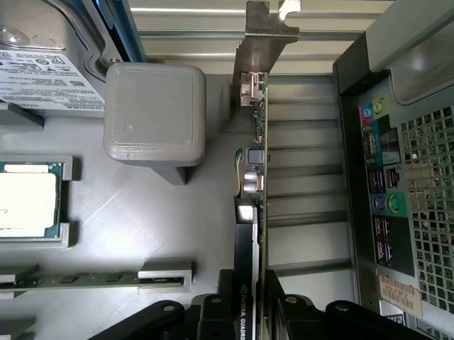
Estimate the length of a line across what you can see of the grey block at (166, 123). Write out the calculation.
True span ≈ 2.8 cm
Edges: (104, 120), (204, 126)
Span in pixels = √((204 − 104)² + (126 − 120)²) = 100 px
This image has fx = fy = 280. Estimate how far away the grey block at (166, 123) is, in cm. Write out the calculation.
Depth = focal length × true span / span in pixels = 280 × 2.8 / 100 = 7.8 cm
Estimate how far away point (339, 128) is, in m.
0.227
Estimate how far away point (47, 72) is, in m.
0.134
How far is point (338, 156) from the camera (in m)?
0.237
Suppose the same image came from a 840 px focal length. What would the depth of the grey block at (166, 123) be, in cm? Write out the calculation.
Depth = focal length × true span / span in pixels = 840 × 2.8 / 100 = 23.5 cm
